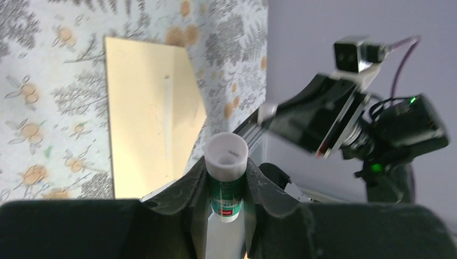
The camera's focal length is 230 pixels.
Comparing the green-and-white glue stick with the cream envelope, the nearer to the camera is the green-and-white glue stick.
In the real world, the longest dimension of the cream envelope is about 22.0 centimeters.
